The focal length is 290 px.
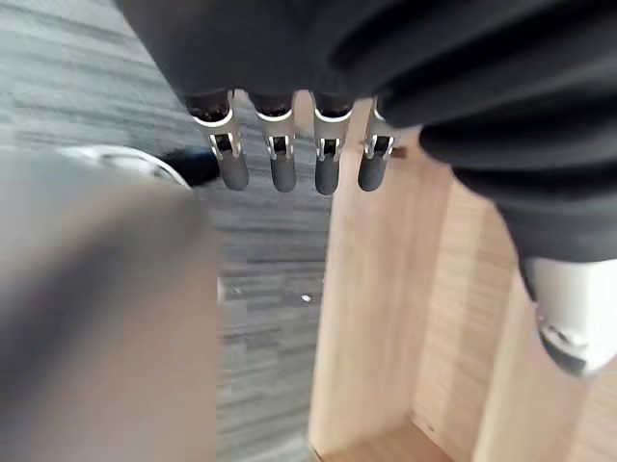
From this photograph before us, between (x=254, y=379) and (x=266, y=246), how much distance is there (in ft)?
1.096

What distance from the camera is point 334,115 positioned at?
4.70 inches

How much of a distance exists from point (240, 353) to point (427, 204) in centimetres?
61.1

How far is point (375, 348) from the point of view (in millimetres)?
803

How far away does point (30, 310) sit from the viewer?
10.6cm

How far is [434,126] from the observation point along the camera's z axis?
6.9 cm

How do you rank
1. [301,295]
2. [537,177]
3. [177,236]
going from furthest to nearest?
[301,295] > [177,236] > [537,177]

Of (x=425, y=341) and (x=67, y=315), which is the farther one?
(x=425, y=341)

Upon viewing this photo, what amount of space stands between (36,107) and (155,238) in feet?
1.596

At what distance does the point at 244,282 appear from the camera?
0.659 metres

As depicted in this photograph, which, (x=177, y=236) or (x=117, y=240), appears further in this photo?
(x=177, y=236)

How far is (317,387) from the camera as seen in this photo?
0.792 m

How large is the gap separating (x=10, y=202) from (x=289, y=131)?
128 mm

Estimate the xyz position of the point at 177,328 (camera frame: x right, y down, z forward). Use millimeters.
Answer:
(-75, 49, 158)

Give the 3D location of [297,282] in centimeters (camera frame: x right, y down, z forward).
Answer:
(-4.7, 11.1, 73.0)

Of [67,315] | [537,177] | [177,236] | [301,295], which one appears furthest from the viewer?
[301,295]

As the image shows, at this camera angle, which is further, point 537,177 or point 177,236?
point 177,236

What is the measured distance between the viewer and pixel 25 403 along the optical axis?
0.097 m

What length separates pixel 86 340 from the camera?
117 mm

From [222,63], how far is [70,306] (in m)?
0.114

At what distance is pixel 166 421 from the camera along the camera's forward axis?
5.58 inches

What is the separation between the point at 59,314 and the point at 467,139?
0.150m

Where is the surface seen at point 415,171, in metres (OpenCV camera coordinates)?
(0.254, -0.170, 0.743)
